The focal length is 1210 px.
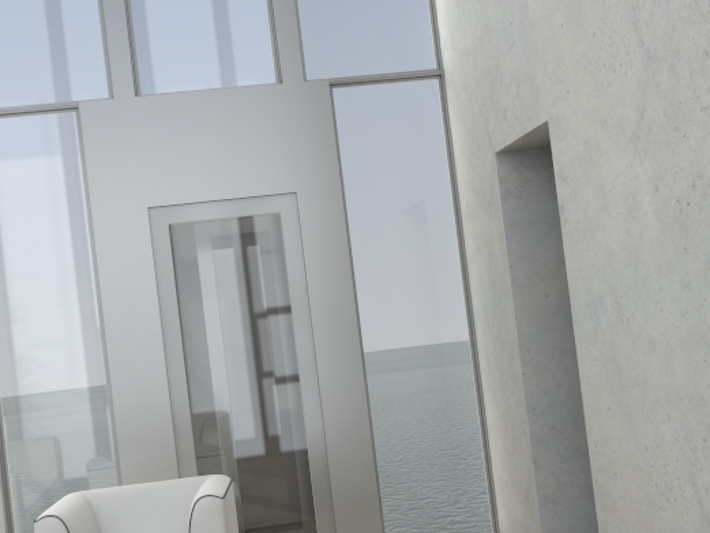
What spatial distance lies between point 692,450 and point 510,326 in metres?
2.15

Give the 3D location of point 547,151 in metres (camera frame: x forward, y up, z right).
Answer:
(5.95, 0.56, 0.95)

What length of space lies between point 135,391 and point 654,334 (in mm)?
3216

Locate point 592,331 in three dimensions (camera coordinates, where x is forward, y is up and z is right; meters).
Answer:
(4.75, -0.26, 0.94)

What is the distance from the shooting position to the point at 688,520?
3979 millimetres

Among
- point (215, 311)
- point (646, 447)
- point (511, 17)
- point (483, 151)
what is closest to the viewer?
point (646, 447)

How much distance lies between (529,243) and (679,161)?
7.14ft

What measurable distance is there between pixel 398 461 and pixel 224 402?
1.03 meters

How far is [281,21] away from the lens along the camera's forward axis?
664 cm

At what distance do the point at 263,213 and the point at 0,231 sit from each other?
141cm

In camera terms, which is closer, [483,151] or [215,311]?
[483,151]

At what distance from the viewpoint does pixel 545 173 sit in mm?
5936

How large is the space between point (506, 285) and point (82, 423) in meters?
2.39

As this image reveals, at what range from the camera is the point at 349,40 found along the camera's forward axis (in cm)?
680

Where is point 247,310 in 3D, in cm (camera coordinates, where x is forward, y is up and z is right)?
(656, -24, -58)

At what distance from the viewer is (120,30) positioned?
257 inches

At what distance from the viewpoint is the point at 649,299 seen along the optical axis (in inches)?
162

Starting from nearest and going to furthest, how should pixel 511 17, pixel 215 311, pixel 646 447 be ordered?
pixel 646 447 < pixel 511 17 < pixel 215 311

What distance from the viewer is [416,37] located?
6.85m

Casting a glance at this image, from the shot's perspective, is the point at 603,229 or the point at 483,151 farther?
the point at 483,151

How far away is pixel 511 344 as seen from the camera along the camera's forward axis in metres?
6.00

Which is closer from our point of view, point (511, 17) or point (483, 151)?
point (511, 17)

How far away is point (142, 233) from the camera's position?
21.2 ft
